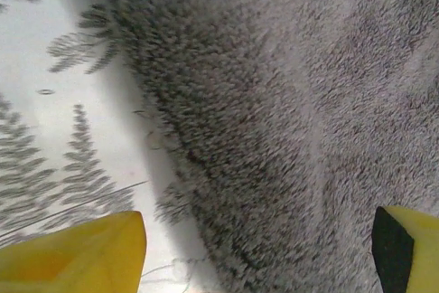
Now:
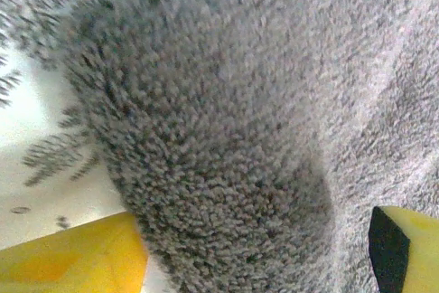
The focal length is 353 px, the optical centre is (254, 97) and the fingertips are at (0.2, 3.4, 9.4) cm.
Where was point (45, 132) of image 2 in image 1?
[66, 29]
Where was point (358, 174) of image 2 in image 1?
[329, 84]
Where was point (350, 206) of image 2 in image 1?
[325, 115]
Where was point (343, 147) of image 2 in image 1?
[315, 58]
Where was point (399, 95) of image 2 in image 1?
[362, 22]
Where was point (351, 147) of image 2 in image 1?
[322, 60]
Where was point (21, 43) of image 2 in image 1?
out of view
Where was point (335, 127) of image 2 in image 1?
[304, 33]
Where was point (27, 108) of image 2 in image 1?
[53, 6]
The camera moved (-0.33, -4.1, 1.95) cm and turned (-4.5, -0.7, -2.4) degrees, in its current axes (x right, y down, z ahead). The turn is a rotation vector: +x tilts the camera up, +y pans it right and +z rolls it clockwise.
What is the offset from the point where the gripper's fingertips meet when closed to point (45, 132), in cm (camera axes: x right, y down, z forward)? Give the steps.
Same point in image 1: (66, 29)
Lens distortion: small
With the camera's turn undone = (66, 29) rotated by (4.5, 0.7, 2.4) degrees = (72, -8)
Shift in y = -8 - 132 = -140 px
Pixels from centre = -8 - 97 = -105 px
Depth = (focal length * move down - pixels from centre * move ahead) / shift = (353 * (-4.1) - (-105) * 1.95) / (-140) = (-1447.3 - (-204.75)) / (-140) = -1242.55 / (-140) = 8.9 cm
Right of the camera = (x - centre x) * depth / focal length = (45 - 254) * 8.9 / 353 = -5.3 cm
Down from the camera = (y - centre y) * depth / focal length = (132 - 97) * 8.9 / 353 = 0.9 cm
Offset = (right, down, depth) - fingertips = (-5.3, 0.9, 8.9) - (0.2, 3.4, 9.4) = (-5.5, -2.5, -0.5) cm
Is that point where the fingertips would close? no
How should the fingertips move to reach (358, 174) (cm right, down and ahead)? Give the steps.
Same point in image 1: (329, 84)
Lens distortion: small
With the camera's turn undone = (329, 84) rotated by (4.5, 0.7, 2.4) degrees = (335, 59)
Shift in y = 59 - 174 = -115 px
Pixels from centre = 59 - 97 = -38 px
Depth = (focal length * move down - pixels from centre * move ahead) / shift = (353 * (-4.1) - (-38) * 1.95) / (-115) = (-1447.3 - (-74.1)) / (-115) = -1373.2 / (-115) = 11.9 cm
Right of the camera = (x - centre x) * depth / focal length = (358 - 254) * 11.9 / 353 = 3.5 cm
Down from the camera = (y - centre y) * depth / focal length = (174 - 97) * 11.9 / 353 = 2.6 cm
Offset = (right, down, depth) - fingertips = (3.5, 2.6, 11.9) - (0.2, 3.4, 9.4) = (3.3, -0.8, 2.5) cm
Is that point where the fingertips would close? no
